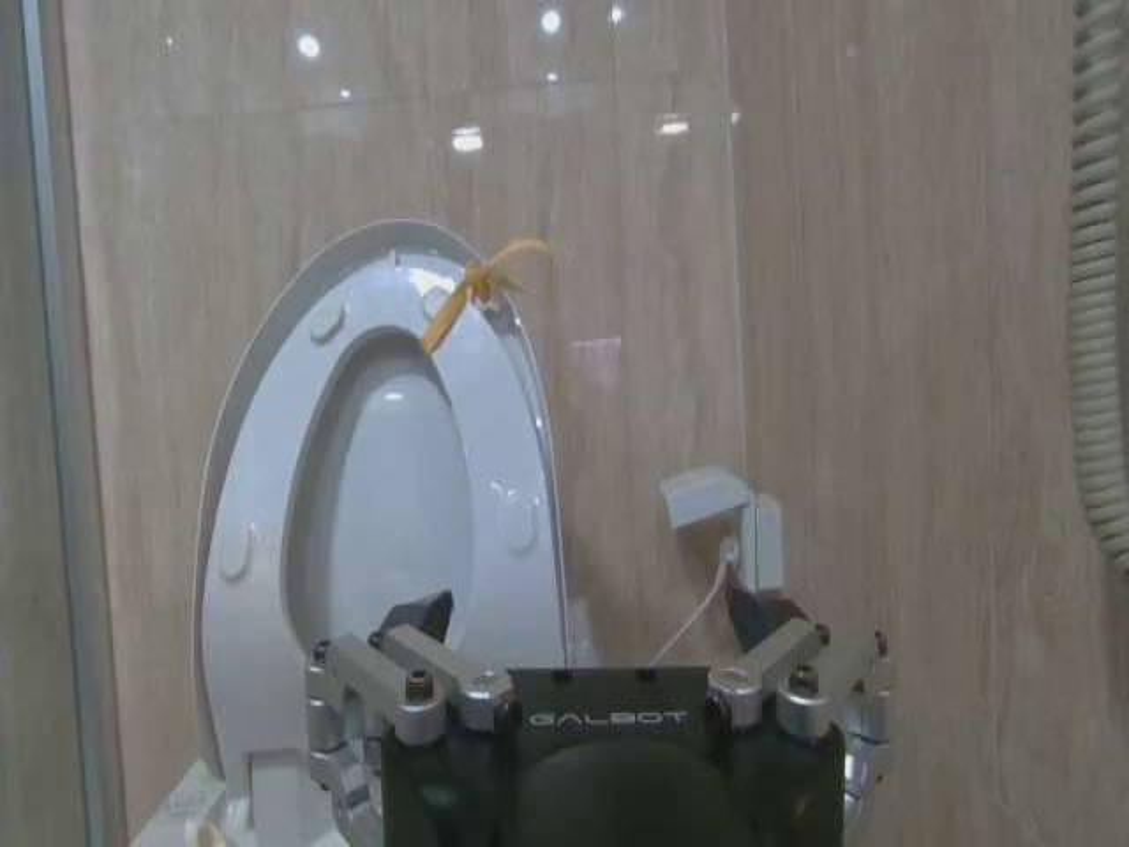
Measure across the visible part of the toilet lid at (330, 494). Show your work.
Real span ≈ 38.0 cm
Edges: (201, 505), (552, 477)
Span in the image = √((552 - 201)² + (505 - 477)²) = 352 px
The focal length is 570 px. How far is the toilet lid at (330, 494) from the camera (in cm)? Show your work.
Depth = focal length × real span / span in the image = 570 × 38.0 / 352 = 61.5 cm
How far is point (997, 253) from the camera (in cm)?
39.3
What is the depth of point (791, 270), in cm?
73.9
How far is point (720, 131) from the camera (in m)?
0.953
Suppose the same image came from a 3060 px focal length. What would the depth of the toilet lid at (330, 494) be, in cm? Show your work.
Depth = focal length × real span / span in the image = 3060 × 38.0 / 352 = 330.3 cm
